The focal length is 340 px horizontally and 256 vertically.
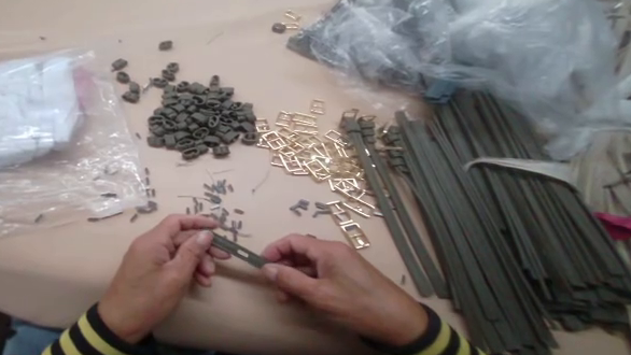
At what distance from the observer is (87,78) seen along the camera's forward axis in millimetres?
328

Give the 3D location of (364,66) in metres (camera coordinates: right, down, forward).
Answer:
(0.064, -0.196, 0.461)

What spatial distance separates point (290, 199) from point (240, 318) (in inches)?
5.72

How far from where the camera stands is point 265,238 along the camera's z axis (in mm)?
340

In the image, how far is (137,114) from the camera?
35.5 centimetres

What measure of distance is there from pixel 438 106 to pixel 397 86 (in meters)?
0.064

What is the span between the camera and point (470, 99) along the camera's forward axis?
1.639ft

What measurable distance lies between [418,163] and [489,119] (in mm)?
125

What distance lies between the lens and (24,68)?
292mm

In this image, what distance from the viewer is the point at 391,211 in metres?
0.400

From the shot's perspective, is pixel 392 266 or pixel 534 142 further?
pixel 534 142

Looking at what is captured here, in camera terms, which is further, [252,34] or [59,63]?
[252,34]

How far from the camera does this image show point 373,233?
1.262ft

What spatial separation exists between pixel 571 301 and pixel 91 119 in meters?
0.515

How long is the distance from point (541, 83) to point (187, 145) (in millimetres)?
438

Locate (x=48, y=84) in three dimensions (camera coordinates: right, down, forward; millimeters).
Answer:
(-280, -129, 294)

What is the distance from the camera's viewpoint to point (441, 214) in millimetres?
414

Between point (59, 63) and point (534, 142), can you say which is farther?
point (534, 142)

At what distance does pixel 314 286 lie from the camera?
26.2 centimetres

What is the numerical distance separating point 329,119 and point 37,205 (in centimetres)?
35.0

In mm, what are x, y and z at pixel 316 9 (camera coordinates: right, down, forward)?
(5, -393, 573)
